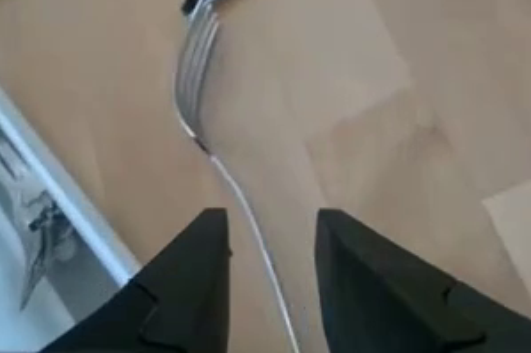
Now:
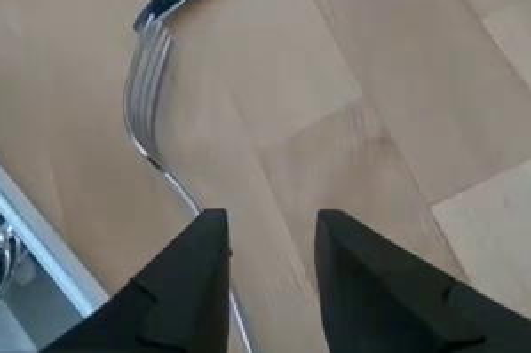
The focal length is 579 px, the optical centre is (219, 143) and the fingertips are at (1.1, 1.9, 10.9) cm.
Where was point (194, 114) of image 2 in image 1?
[240, 99]
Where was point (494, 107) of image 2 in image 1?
out of view
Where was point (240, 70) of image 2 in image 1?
[289, 55]
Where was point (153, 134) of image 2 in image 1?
[199, 118]
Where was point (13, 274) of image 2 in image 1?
[56, 250]
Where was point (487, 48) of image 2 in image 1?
out of view
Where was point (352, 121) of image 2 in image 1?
[402, 110]
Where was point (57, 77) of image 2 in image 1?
[103, 57]
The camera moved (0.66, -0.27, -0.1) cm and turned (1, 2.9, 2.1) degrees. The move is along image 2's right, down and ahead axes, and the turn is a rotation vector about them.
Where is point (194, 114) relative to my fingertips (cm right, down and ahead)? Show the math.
In image 1: (240, 99)
Lens distortion: small
Corrected for the turn = (240, 99) rotated by (-1, -2.9, -2.1) degrees = (209, 109)
Disparity in x = 209 - 194 = 15 px
Pixels from centre = 209 - 219 = -10 px
Depth = (focal length * move right - pixels from centre * move ahead) / disparity = (579 * 0.66 - (-10) * (-0.1)) / 15 = (382.14 - 1) / 15 = 381.14 / 15 = 25.4 cm
Right of the camera = (x - centre x) * depth / focal length = (194 - 219) * 25.4 / 579 = -1.1 cm
Down from the camera = (y - centre y) * depth / focal length = (114 - 143) * 25.4 / 579 = -1.3 cm
Offset = (right, down, depth) - fingertips = (-1.1, -1.3, 25.4) - (1.1, 1.9, 10.9) = (-2.2, -3.2, 14.5) cm
Is that point where the fingertips would close? no
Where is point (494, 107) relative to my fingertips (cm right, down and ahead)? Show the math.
In image 1: out of view, so can't triangulate
Estimated depth: about 19.9 cm
Right of the camera = (x - centre x) * depth / focal length = (494 - 219) * 19.9 / 579 = 9.5 cm
Down from the camera = (y - centre y) * depth / focal length = (107 - 143) * 19.9 / 579 = -1.2 cm
Offset = (right, down, depth) - fingertips = (9.5, -1.2, 19.9) - (1.1, 1.9, 10.9) = (8.4, -3.1, 9.0) cm
Is that point where the fingertips would close? no
